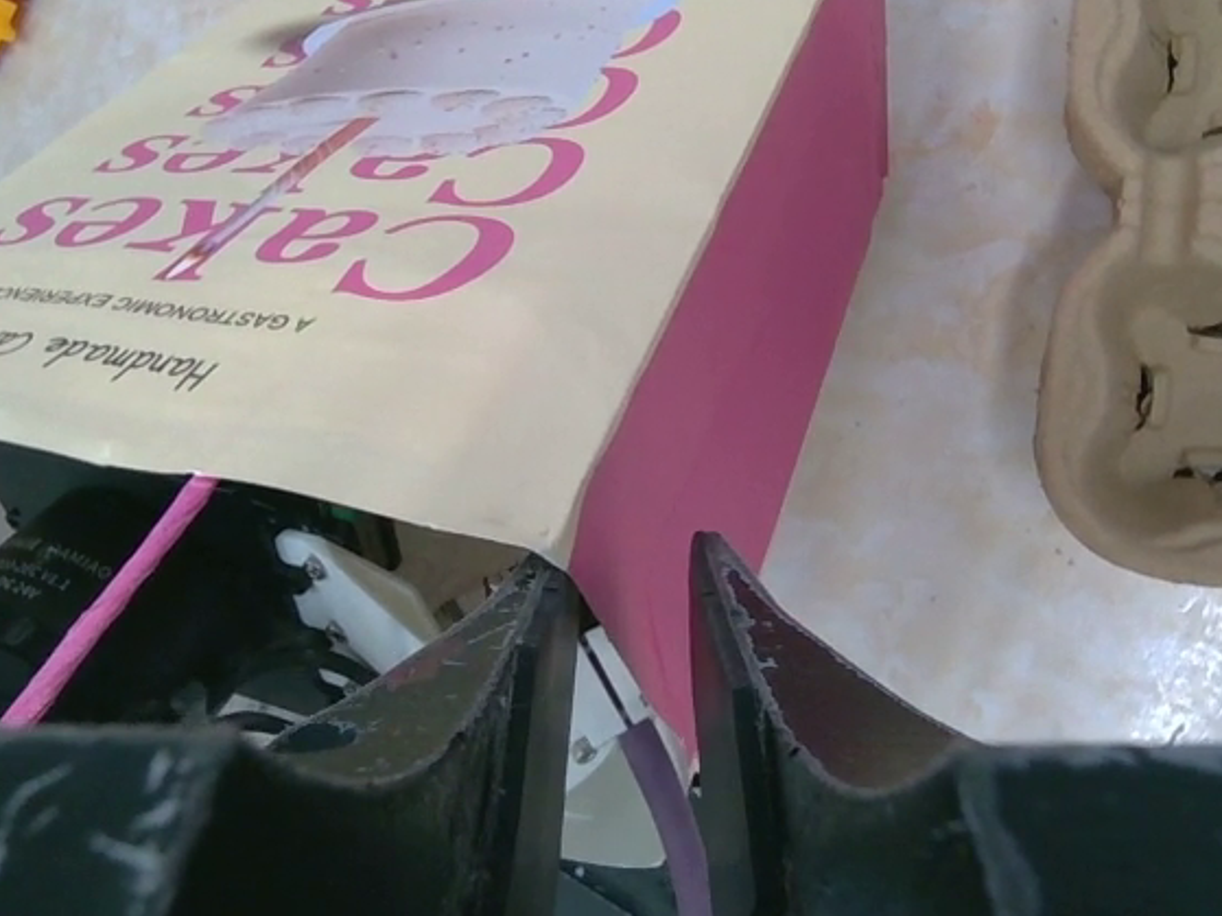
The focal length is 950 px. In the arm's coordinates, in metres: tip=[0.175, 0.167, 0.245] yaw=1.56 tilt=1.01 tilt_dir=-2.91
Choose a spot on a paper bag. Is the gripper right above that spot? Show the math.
Paper bag: at (492, 348)
Spot straight below the gripper: (861, 520)
Gap right in the image ≈ -0.018 m
Gap up in the image ≈ 0.030 m
Image right, in the arm's axes = (cos(yaw), sin(yaw)) = (cos(1.56), sin(1.56)) = (0.011, 1.000)
Image up, in the arm's axes = (-sin(yaw), cos(yaw)) = (-1.000, 0.011)
Move = gap right · image right + gap up · image up = -0.018 · (0.011, 1.000) + 0.030 · (-1.000, 0.011) = (-0.030, -0.018) m
Target = tip + move = (0.175, 0.167) + (-0.030, -0.018) = (0.145, 0.149) m
Distance to move = √((-0.030)² + (-0.018)²) = 0.035 m
Lined up (within 0.02 m)? 0.035 ≥ 0.02, so no
